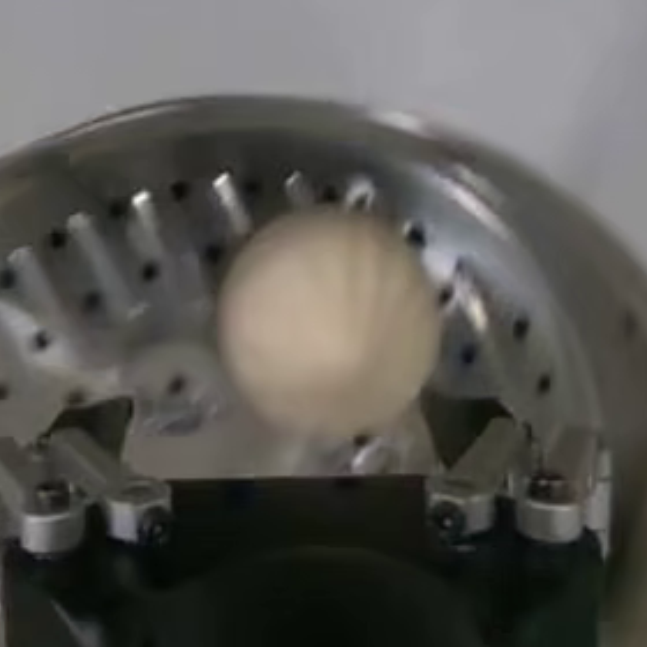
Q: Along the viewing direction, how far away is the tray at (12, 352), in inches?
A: 10.6 inches.
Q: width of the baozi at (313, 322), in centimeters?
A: 7.2 centimeters.
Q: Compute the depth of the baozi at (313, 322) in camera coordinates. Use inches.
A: 9.2 inches.
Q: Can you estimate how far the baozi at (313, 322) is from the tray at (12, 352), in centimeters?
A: 11.1 centimeters.
